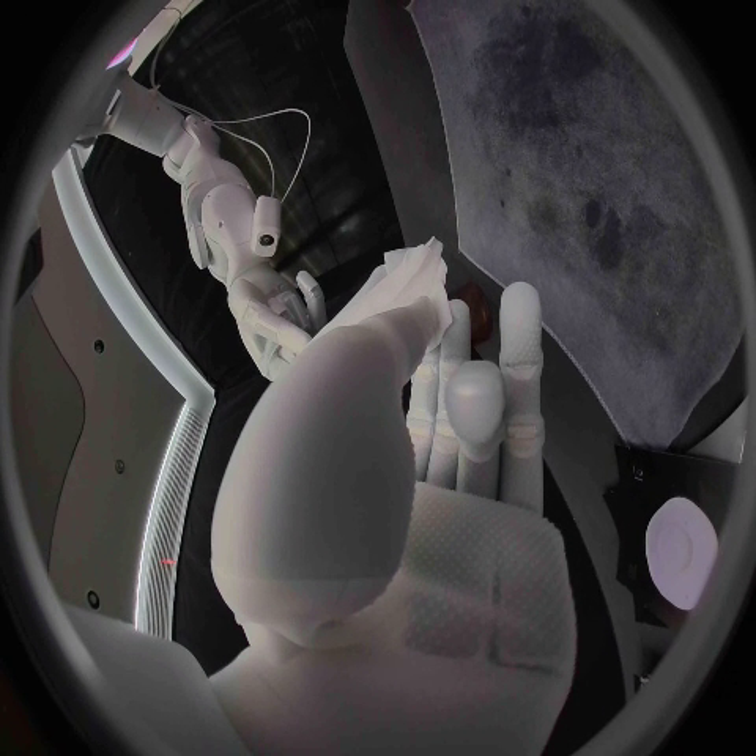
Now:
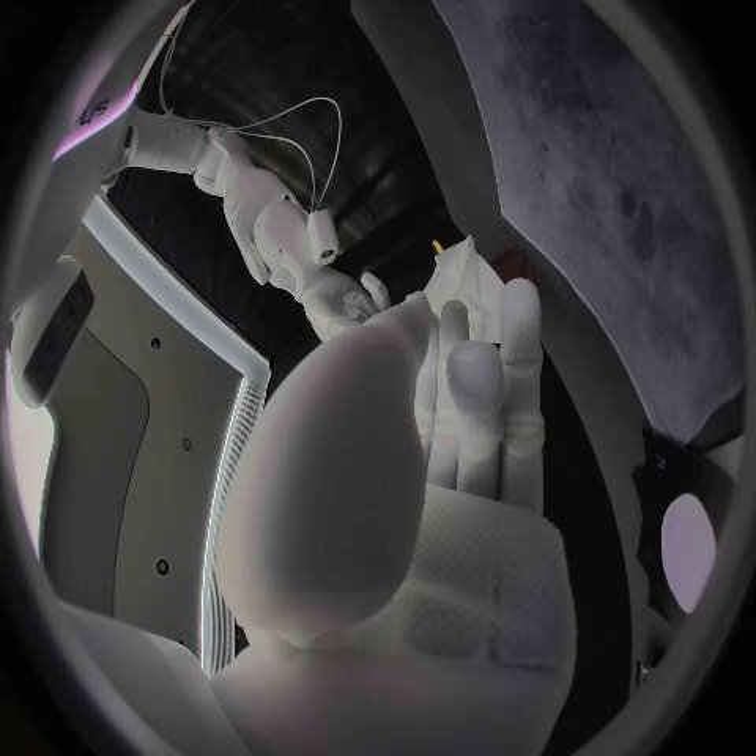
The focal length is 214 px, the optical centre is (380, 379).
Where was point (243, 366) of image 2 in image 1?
[186, 390]
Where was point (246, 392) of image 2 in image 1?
[187, 419]
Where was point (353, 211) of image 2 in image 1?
[314, 247]
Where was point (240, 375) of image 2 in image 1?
[182, 400]
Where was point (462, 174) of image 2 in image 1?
[423, 213]
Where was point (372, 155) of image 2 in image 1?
[339, 193]
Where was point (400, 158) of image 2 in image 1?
[366, 200]
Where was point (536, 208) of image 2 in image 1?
[494, 238]
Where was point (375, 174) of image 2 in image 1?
[341, 213]
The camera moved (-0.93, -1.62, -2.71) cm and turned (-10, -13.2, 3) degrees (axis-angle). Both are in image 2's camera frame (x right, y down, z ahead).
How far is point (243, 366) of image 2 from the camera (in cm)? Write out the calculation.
In image 1: (186, 390)
Lens distortion: too large to triangulate
Estimated depth ≈ 140.6 cm
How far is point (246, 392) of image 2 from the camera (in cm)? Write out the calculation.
In image 1: (187, 419)
Lens distortion: too large to triangulate
Estimated depth ≈ 138.8 cm
